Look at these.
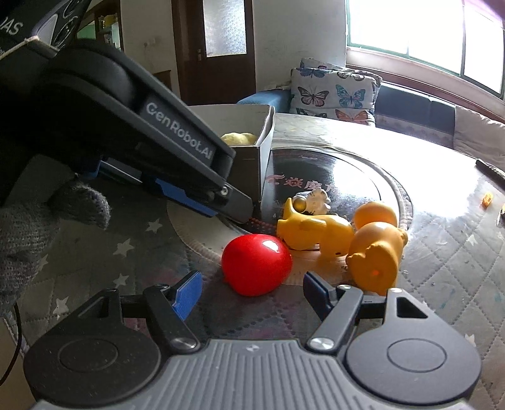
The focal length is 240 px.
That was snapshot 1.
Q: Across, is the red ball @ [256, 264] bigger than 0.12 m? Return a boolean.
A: false
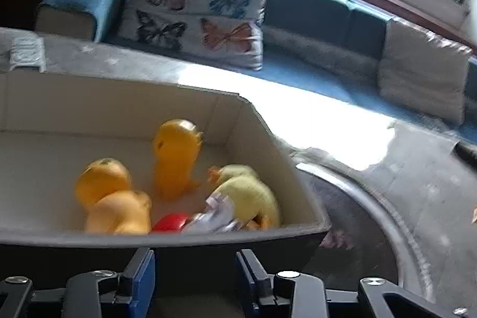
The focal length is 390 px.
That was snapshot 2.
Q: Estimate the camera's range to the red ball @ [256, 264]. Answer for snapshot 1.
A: The depth is 0.171 m.
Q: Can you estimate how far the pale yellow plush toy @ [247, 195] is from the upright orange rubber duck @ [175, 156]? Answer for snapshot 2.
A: Somewhere around 0.066 m.
